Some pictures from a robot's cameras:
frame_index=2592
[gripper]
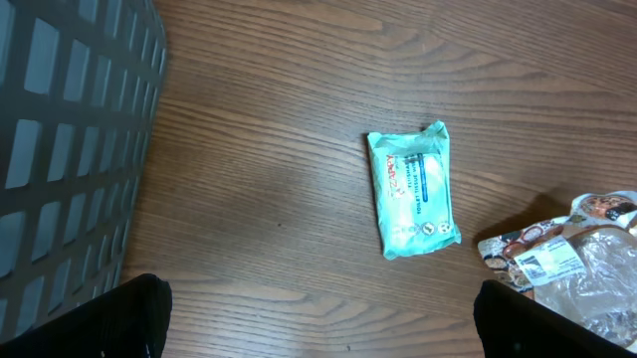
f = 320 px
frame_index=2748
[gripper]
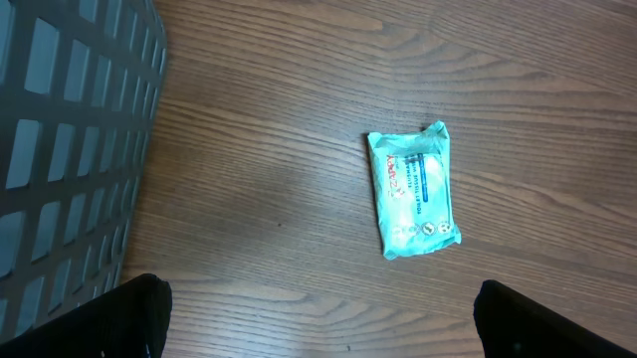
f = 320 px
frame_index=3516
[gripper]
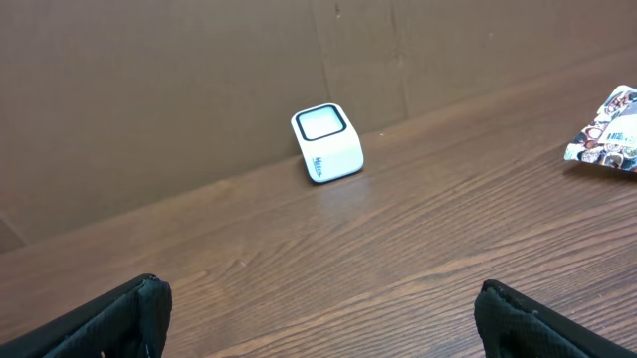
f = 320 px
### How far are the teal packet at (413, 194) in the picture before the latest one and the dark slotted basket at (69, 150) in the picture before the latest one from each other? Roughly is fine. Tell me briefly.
Looks like 26 cm.

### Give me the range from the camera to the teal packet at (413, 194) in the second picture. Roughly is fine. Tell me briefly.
It's 31 cm away.

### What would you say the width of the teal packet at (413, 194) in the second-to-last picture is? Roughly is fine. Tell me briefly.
7 cm wide.

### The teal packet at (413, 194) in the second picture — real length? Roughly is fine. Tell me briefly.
Approximately 12 cm.

